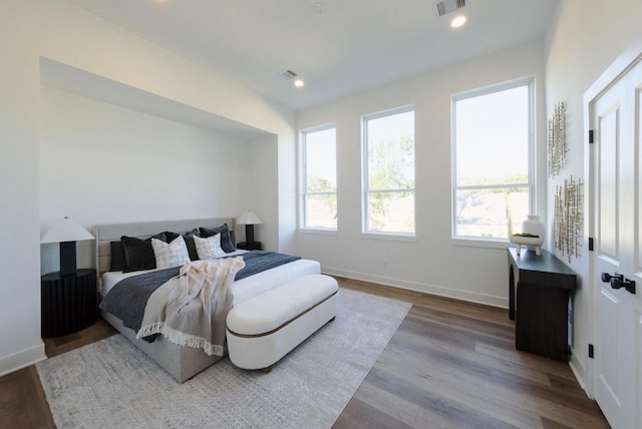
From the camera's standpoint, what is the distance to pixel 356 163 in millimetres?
4387

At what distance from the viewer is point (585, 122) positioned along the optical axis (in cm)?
178

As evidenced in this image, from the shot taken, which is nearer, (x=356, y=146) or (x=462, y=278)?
(x=462, y=278)

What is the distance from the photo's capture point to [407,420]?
1568 millimetres

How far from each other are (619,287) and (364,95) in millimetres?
3926

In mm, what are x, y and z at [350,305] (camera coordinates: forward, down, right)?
(3318, 1224, 399)

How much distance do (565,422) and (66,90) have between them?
5527mm

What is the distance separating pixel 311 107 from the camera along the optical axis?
4.88 metres

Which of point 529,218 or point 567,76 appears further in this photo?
point 529,218

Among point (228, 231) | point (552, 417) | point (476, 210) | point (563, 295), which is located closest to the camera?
point (552, 417)

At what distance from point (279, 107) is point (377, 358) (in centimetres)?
438

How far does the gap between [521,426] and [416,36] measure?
3.66m

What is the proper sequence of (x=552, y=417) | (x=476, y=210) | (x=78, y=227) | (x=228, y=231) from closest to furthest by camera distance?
(x=552, y=417) < (x=78, y=227) < (x=476, y=210) < (x=228, y=231)

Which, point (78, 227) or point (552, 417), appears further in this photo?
point (78, 227)

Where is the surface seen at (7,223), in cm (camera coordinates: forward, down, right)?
(205, 7, -261)

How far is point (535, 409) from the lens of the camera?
163 centimetres

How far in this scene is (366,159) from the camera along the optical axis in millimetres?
4387

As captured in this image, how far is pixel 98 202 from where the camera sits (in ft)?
10.6

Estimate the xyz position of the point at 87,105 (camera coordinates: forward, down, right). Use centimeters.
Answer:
(314, -139, -298)

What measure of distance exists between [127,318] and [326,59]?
12.2 feet

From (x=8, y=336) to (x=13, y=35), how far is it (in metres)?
2.52

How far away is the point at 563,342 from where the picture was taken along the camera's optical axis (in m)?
2.10

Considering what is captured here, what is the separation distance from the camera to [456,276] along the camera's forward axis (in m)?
3.54
